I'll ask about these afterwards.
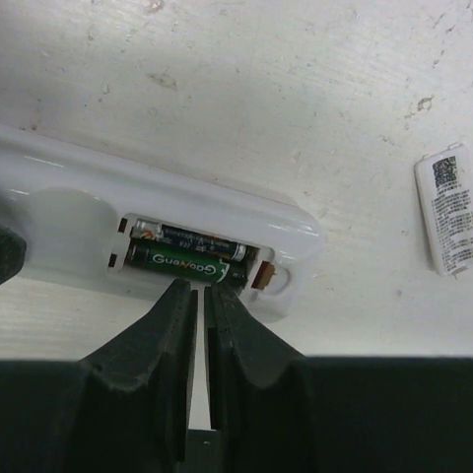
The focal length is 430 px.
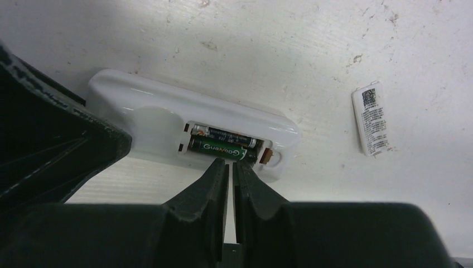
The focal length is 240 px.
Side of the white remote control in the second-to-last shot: left.
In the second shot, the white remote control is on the left.
